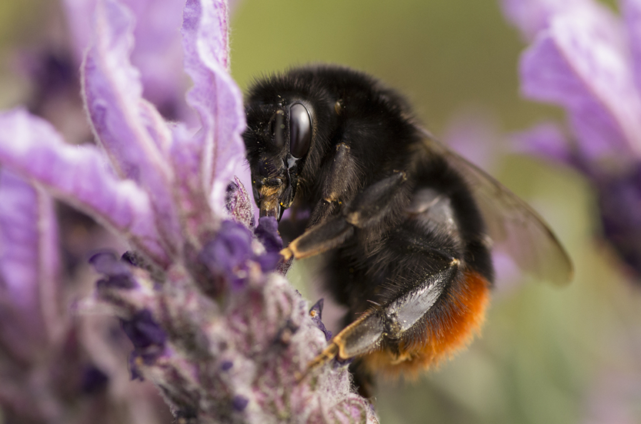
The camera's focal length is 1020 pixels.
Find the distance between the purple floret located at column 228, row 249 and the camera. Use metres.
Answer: about 0.048 m
